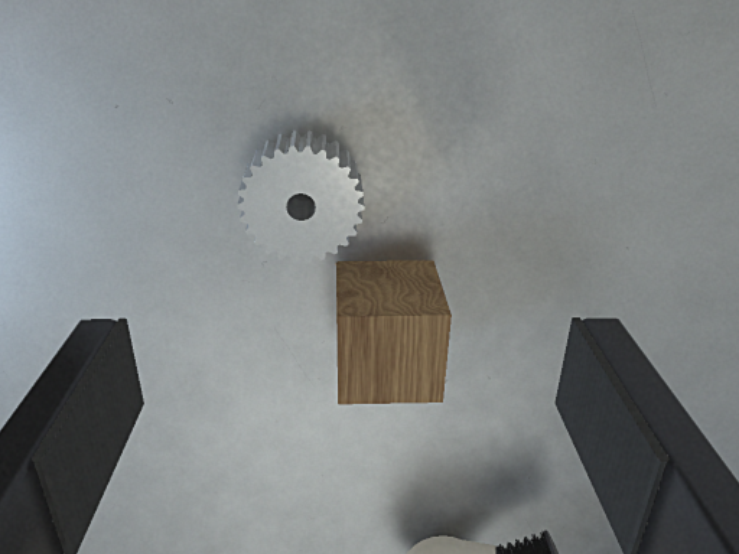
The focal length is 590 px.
Of the spot at x=354, y=75 and the spot at x=285, y=322, the one nearer the lens is the spot at x=354, y=75.
The block at x=391, y=332 has a depth from the camera of 199mm.
In terms of distance to the camera, between the spot at x=614, y=13 and the spot at x=508, y=305 the larger belongs to the spot at x=508, y=305.
Out of the gear at x=300, y=217 and the spot at x=537, y=462, the one further from the camera is the spot at x=537, y=462.
